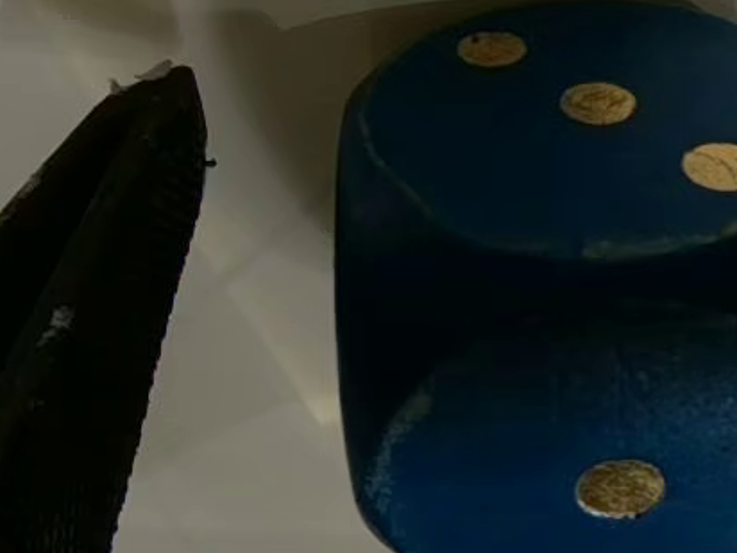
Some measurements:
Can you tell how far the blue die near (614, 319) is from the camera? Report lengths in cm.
10.0cm
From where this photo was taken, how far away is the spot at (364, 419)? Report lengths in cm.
11.2cm
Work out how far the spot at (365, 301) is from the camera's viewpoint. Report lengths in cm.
10.9cm
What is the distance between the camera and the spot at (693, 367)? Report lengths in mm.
102mm
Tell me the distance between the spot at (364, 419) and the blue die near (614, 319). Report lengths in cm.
2.6cm
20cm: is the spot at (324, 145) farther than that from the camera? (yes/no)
No
